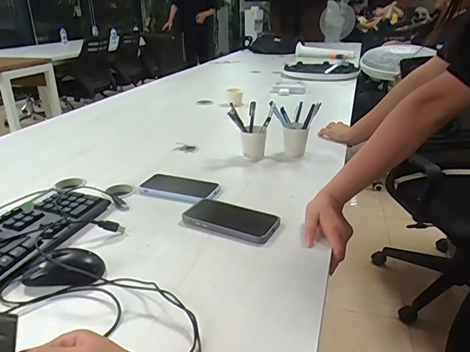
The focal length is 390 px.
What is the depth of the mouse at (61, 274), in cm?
55.3
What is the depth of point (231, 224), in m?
0.682
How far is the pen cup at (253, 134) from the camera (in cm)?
100.0
